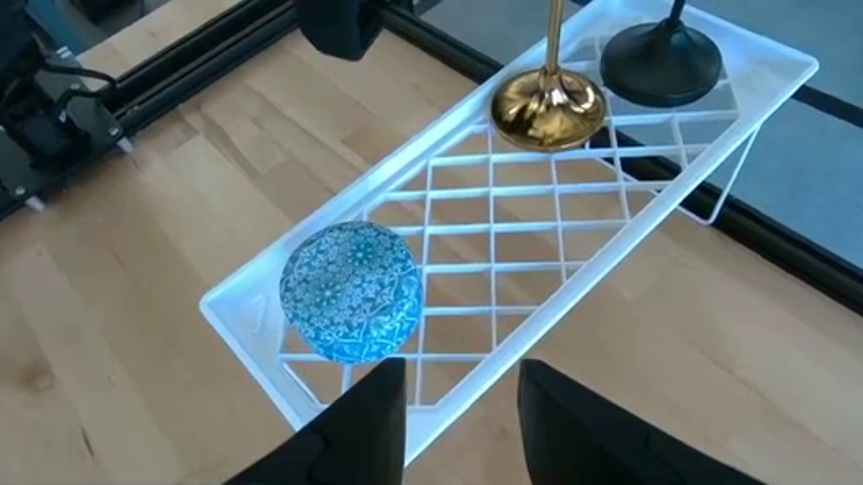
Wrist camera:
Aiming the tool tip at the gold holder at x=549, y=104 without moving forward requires 0.06 metres right and 0.05 metres up.
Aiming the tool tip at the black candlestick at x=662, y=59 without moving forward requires 0.13 metres right and 0.07 metres up.
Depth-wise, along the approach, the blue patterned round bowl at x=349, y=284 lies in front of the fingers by 0.12 metres.
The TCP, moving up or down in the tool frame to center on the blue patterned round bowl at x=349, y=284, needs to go 0.02 metres down.
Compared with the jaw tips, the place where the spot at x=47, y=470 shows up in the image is lower.
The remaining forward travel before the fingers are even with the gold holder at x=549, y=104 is 0.23 metres.
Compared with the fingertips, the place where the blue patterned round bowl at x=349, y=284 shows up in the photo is higher.
